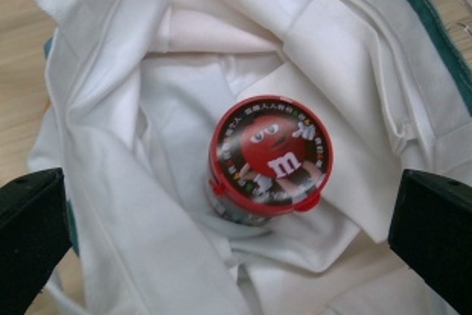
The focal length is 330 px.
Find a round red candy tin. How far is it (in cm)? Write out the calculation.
Location: (271, 152)
Opposite edges: (209, 160), (332, 160)
Span in the image = 332 - 209 = 123 px
True span: about 6.5 cm
Distance from the camera = focal length * true span / span in the image = 330 * 6.5 / 123 = 17.4 cm
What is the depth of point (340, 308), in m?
0.175
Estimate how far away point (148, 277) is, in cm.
16.5
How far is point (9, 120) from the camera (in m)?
0.261
